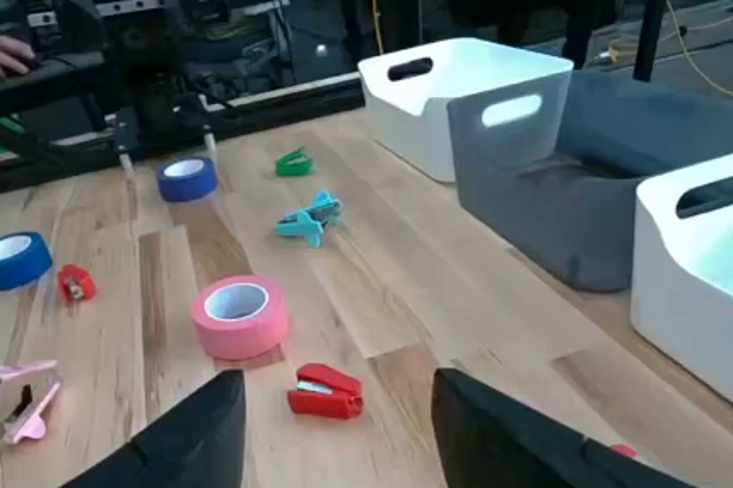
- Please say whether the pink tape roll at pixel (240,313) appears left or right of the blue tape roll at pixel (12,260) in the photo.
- right
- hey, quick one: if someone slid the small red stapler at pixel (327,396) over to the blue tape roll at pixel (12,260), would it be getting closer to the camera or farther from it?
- farther
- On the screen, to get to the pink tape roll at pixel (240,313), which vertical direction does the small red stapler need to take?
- up
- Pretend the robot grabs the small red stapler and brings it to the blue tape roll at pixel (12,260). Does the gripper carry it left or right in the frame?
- left
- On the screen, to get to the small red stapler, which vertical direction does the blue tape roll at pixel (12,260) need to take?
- down
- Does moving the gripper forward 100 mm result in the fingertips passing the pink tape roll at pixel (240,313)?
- no
